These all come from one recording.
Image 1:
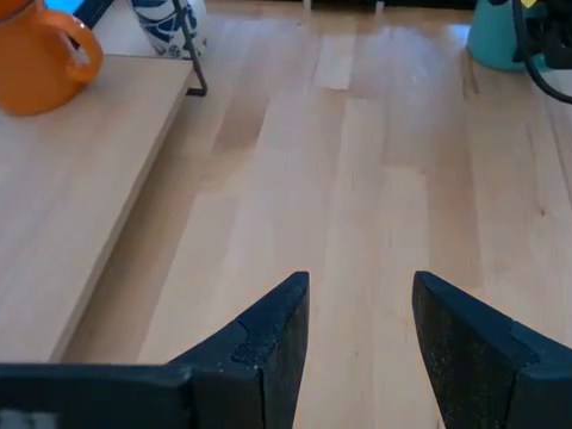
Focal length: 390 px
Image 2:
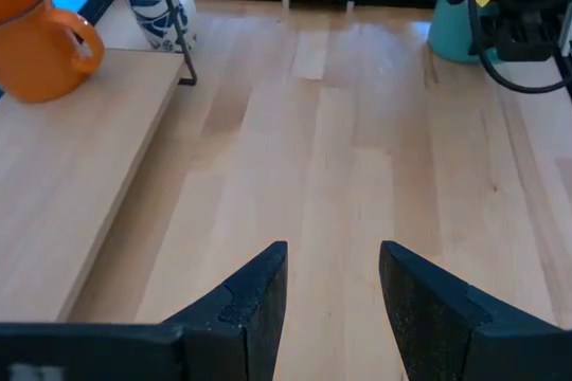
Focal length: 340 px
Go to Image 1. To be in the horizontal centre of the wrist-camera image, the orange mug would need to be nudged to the right.
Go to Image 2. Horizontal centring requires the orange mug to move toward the right.
